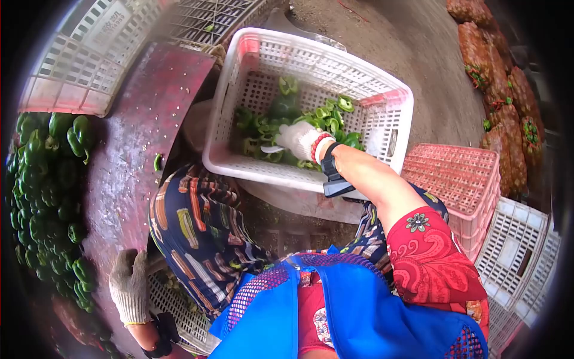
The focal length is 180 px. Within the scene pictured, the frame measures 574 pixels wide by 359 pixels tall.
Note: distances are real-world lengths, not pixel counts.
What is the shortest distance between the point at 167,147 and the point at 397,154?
0.571m

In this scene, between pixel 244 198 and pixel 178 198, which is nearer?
pixel 178 198

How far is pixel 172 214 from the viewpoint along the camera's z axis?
0.723 ft

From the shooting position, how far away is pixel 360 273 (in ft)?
0.679

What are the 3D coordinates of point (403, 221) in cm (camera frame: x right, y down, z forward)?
(15.9, 4.3, 20.9)

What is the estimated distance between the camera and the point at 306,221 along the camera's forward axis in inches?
29.55

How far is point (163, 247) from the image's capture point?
22.5 cm

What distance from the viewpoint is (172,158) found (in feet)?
1.919

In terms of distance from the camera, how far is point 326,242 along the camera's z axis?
80.0 centimetres

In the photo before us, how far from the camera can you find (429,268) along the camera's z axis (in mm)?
143

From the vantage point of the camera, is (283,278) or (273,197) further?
(273,197)

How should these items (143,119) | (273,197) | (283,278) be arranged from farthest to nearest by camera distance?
(273,197) > (143,119) > (283,278)

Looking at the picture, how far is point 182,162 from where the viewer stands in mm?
576

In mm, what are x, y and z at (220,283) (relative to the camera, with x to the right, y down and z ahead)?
(-112, 162, 272)

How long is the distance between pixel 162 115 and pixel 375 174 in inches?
15.74

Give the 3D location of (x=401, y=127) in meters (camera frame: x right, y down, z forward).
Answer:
(0.340, -0.182, 0.442)

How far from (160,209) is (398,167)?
56.2cm

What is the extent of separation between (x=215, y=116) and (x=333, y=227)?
0.645 m

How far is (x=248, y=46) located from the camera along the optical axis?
14.65 inches

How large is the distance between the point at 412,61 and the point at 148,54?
45.76 inches

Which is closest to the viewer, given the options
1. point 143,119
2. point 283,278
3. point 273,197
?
point 283,278

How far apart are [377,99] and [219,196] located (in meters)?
0.601
